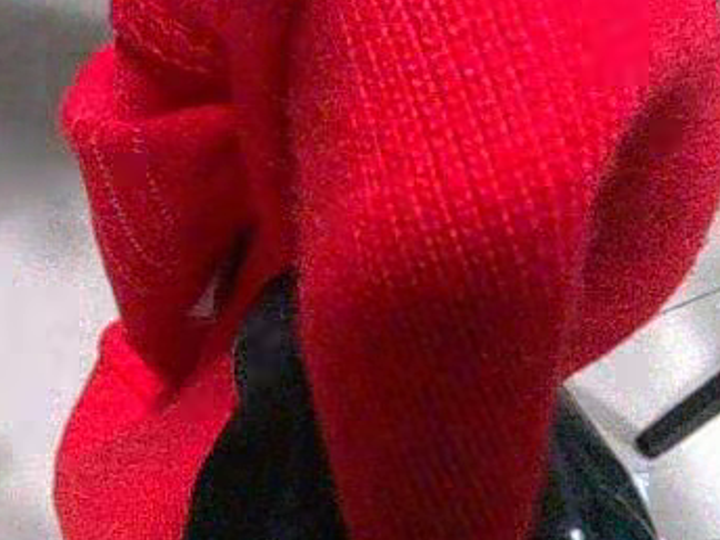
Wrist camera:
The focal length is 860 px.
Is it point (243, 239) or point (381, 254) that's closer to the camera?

Point (381, 254) is closer to the camera.

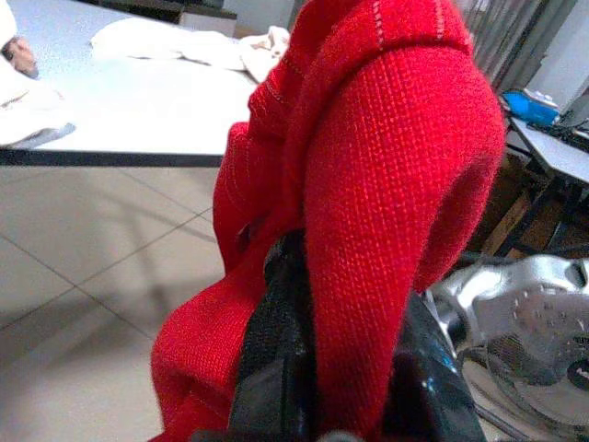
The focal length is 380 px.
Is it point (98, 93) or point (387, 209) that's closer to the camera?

Point (387, 209) is closer to the camera.

